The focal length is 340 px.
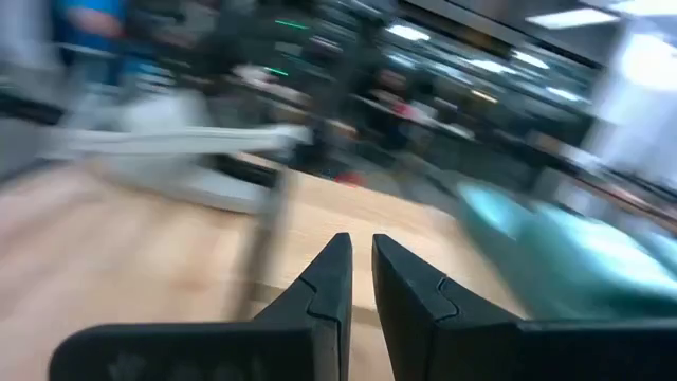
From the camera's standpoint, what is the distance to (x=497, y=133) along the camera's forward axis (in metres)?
3.92

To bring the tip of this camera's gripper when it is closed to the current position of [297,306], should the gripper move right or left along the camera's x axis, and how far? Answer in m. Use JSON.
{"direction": "left", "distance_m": 0.018}

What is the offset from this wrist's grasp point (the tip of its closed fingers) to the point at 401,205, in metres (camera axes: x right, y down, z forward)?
(0.058, 0.000, 0.258)

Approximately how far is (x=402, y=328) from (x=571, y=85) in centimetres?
463.2

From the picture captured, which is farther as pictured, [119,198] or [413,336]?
[119,198]

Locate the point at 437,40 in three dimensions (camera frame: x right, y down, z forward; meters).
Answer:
(1.148, -1.682, 3.921)

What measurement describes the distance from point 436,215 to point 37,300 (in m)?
0.38

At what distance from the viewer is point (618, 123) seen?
3589mm

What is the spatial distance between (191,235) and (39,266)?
0.521ft

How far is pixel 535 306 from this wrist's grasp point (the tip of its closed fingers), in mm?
180

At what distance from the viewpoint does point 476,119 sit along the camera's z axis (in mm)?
3942

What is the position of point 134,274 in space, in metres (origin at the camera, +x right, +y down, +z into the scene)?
(-0.210, 0.090, 0.355)

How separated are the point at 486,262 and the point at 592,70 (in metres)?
4.49

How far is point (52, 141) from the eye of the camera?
53.9cm

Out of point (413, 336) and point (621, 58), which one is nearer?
point (413, 336)

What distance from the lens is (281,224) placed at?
0.800 ft

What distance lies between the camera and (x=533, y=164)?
3.87 m

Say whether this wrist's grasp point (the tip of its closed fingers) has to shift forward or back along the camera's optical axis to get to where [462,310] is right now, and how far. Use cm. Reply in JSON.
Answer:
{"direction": "back", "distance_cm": 4.7}

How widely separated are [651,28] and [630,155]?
4.189 ft

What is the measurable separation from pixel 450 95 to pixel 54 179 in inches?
157.87

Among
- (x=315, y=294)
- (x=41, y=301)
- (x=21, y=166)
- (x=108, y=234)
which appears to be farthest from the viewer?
(x=21, y=166)

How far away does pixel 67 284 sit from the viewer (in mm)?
316

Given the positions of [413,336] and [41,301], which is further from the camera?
[41,301]

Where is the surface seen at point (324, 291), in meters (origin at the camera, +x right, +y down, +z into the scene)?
(-0.003, 0.021, 0.068)

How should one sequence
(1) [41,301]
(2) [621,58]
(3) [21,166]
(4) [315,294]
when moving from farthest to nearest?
(2) [621,58]
(3) [21,166]
(1) [41,301]
(4) [315,294]

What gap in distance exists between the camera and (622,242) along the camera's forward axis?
25.2 cm

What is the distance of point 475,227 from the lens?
0.32 meters
